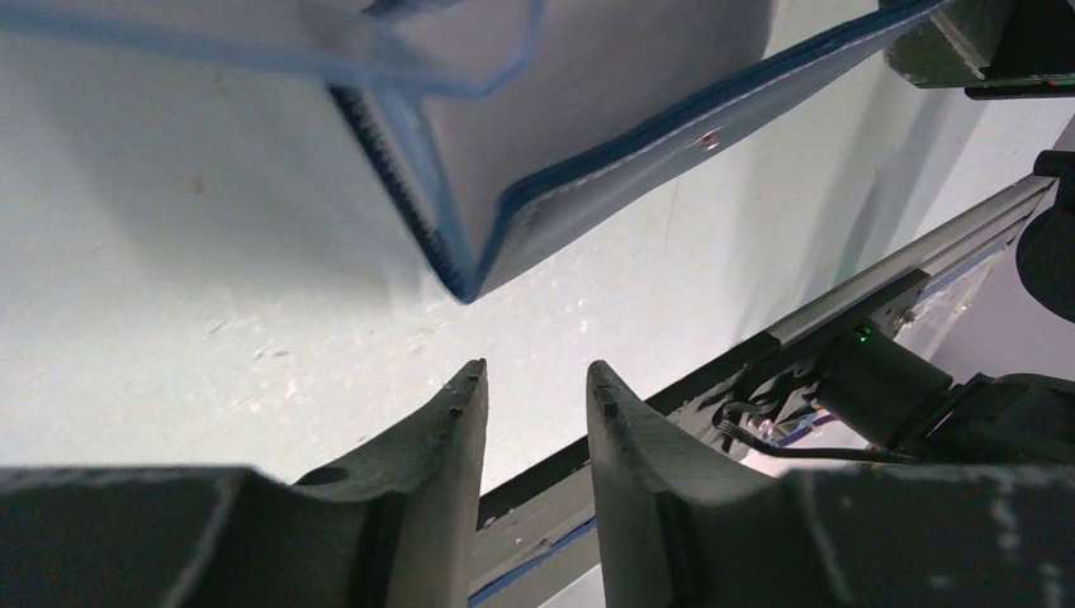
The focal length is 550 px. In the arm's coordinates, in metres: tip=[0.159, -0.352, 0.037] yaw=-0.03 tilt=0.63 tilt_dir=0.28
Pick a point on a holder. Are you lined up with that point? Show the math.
Holder: at (634, 114)
Where the gripper would land if lowered straight down: (481, 317)
Offset right in the picture ≈ 0.054 m
Offset up in the picture ≈ 0.052 m
Picture right, in the arm's axes = (cos(yaw), sin(yaw)) = (cos(-0.03), sin(-0.03)) = (1.000, -0.030)
Picture up, in the arm's axes = (-sin(yaw), cos(yaw)) = (0.030, 1.000)
Move = offset right × picture right + offset up × picture up = 0.054 × (1.000, -0.030) + 0.052 × (0.030, 1.000) = (0.056, 0.050) m
Goal = tip + move = (0.159, -0.352) + (0.056, 0.050) = (0.215, -0.302) m
Length of the move = √(0.056² + 0.050²) = 0.075 m
Lined up (within 0.02 m)? 0.075 ≥ 0.02, so no
